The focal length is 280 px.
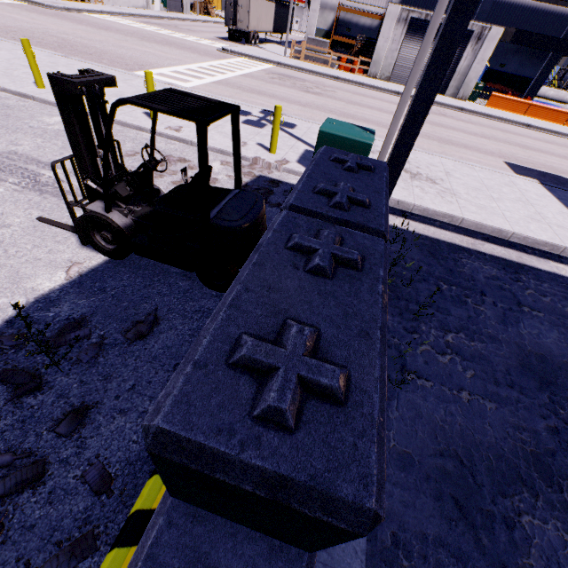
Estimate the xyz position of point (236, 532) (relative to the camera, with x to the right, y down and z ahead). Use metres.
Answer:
(-0.28, 1.45, 1.65)

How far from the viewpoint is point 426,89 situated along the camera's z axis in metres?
3.64

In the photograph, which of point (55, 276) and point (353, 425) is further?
point (55, 276)

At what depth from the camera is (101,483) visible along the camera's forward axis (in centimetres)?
239

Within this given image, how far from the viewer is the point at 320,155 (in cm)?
356

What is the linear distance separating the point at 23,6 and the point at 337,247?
3815 cm

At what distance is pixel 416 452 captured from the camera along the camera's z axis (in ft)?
12.2

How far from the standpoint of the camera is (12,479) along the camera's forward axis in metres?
2.32

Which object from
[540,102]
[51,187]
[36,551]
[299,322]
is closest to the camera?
[299,322]

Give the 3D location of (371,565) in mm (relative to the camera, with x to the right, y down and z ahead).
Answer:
(901, 2903, 2926)

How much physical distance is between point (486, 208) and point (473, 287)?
3.18 m

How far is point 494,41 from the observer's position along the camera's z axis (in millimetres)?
22188

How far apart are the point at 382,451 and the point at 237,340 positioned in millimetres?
807

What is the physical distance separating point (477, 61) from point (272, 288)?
106 feet

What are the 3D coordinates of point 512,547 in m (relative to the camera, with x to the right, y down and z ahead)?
(2.58, 2.97, 3.20)

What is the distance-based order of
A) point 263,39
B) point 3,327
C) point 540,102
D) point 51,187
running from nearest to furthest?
point 3,327, point 51,187, point 540,102, point 263,39

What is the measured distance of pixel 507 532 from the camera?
10.8 feet

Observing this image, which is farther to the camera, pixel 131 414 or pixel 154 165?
pixel 154 165

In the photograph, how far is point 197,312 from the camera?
384cm

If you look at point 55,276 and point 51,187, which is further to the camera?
point 51,187

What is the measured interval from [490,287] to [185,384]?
23.2 feet

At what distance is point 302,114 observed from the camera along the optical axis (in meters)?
13.1

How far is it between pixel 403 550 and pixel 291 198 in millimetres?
3867
